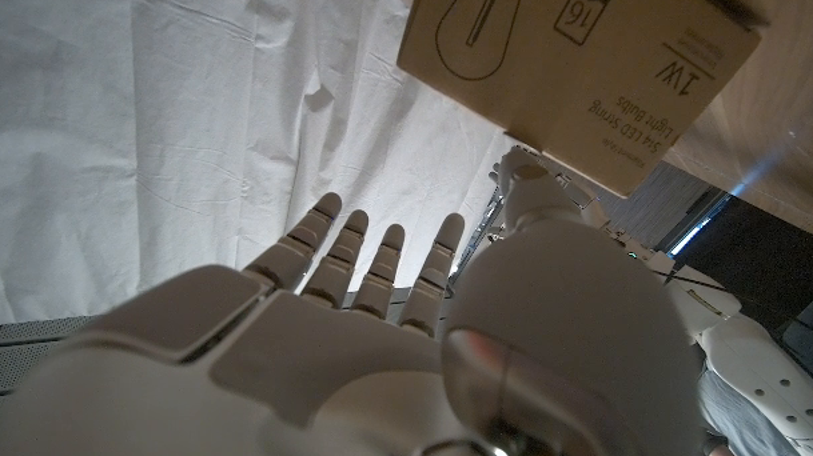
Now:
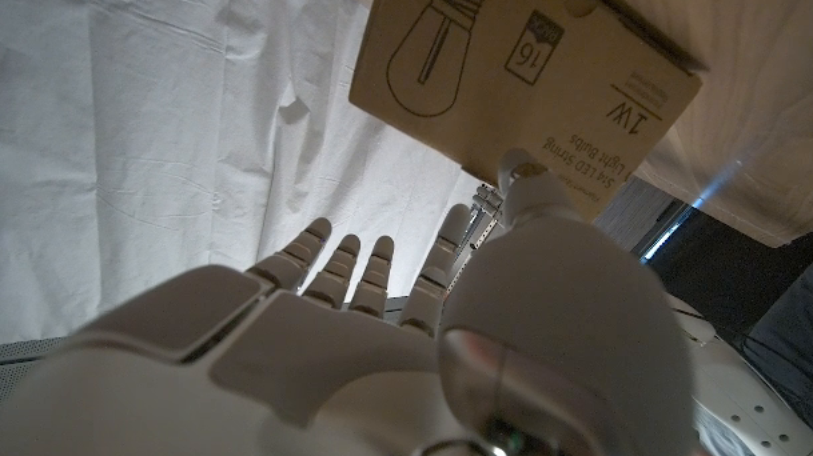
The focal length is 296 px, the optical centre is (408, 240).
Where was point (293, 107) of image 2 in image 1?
[318, 95]
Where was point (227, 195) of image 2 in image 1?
[255, 182]
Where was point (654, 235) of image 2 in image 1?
[684, 227]
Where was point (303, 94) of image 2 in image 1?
[328, 81]
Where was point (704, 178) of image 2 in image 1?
[748, 156]
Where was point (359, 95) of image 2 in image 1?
[409, 60]
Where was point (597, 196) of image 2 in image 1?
[642, 161]
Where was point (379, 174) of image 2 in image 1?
[400, 162]
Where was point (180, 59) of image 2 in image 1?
[213, 48]
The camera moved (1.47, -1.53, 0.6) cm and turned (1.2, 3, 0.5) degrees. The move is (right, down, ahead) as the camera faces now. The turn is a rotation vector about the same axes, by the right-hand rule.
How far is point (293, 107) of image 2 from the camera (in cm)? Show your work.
In image 1: (318, 95)
Lens distortion: small, but non-square pixels can throw off triangulation
Depth by eye ≈ 67.0 cm
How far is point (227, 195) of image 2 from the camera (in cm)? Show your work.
In image 1: (255, 182)
Lens distortion: small
Corrected for the turn = (255, 182) rotated by (-1.2, -3, -0.5) degrees = (235, 188)
Shift in x = 235 - 227 = 8 px, too small to triangulate
Depth by eye ≈ 70.9 cm
